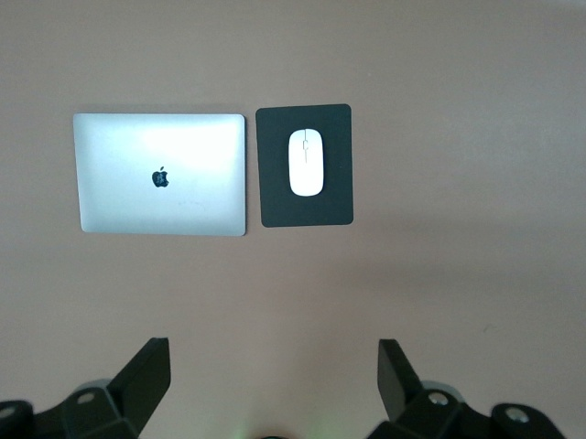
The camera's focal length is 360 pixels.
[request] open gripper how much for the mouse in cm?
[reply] I'd estimate 5.8cm.
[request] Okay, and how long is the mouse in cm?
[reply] Around 11.4cm, longest side.
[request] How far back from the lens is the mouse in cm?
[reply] I'd estimate 60.8cm.
